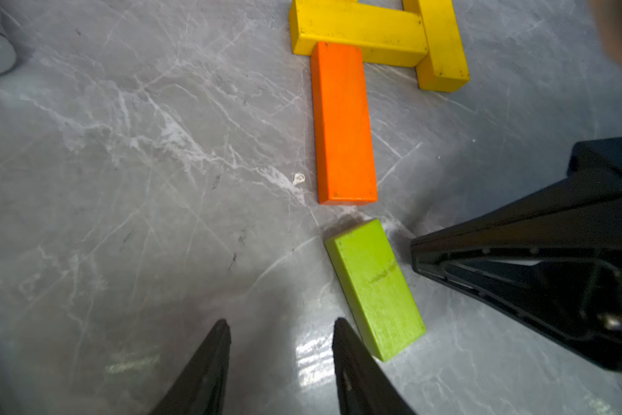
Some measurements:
Wider than 2 cm? I mean the orange block seen at 347,179. Return JSON. Answer: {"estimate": true}
How long do you think the orange block seen at 347,179 is (centimeters)? Return JSON. Answer: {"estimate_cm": 9.1}
I'm about to grab the lime green block seen at 390,323. How wide is it (centimeters)? Return JSON. Answer: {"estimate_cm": 3.1}
